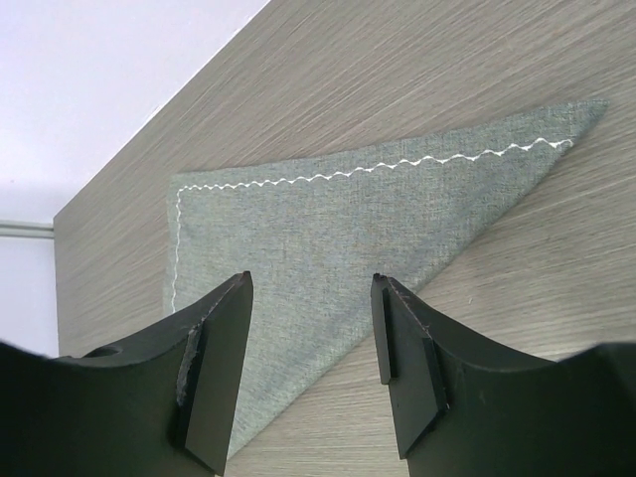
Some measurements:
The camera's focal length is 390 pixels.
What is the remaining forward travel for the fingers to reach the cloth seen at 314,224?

16.9 centimeters

